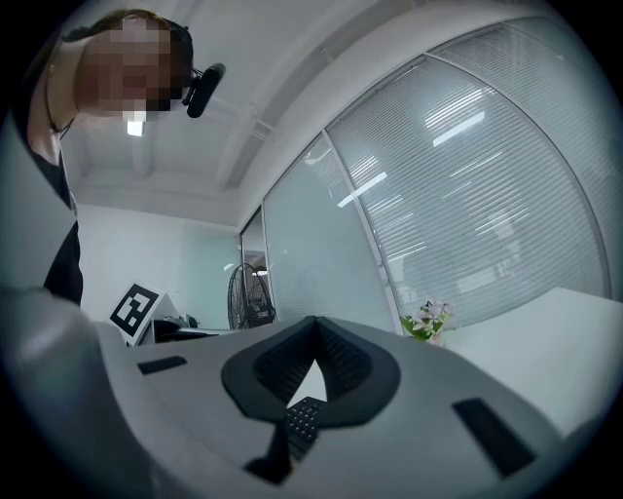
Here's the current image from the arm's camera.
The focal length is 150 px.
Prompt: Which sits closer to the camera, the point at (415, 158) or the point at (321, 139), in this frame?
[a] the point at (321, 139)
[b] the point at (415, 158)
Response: b

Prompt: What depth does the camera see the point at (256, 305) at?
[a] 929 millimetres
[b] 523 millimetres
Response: a

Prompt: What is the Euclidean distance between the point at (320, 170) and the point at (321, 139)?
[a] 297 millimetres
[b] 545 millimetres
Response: a

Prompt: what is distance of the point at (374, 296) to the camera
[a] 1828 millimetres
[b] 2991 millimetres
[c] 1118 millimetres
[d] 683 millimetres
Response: d

